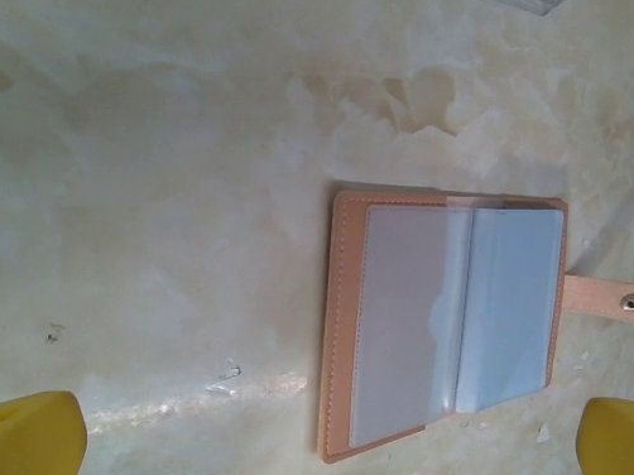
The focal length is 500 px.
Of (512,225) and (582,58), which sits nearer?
(512,225)

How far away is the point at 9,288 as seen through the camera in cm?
12.8

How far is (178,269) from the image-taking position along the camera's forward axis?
15.3 centimetres

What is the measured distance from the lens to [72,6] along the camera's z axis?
127 millimetres

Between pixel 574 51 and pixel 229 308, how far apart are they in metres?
0.224

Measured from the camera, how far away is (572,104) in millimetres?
262

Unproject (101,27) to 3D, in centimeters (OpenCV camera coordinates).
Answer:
(-5.7, -5.6, 13.2)

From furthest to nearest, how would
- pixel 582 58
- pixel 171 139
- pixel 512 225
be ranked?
pixel 582 58 → pixel 512 225 → pixel 171 139

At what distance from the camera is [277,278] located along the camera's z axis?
17.3cm

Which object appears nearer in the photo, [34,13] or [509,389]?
[34,13]

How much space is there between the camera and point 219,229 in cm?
15.8

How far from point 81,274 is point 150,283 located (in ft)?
0.063

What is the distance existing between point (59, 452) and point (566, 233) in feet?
0.857

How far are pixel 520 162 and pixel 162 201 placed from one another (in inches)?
6.97

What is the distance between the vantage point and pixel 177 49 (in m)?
0.144

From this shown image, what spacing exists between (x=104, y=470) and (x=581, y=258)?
0.267 m

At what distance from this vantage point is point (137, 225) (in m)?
0.144

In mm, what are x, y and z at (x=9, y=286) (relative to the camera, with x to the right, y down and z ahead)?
(-79, 12, 128)

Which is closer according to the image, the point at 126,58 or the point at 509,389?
the point at 126,58

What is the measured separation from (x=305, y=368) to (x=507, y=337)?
0.111 metres

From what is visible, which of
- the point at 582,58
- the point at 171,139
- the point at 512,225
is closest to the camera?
the point at 171,139

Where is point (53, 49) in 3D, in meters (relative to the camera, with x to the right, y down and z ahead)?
(-0.067, -0.048, 0.126)

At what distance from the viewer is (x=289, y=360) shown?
0.180 metres
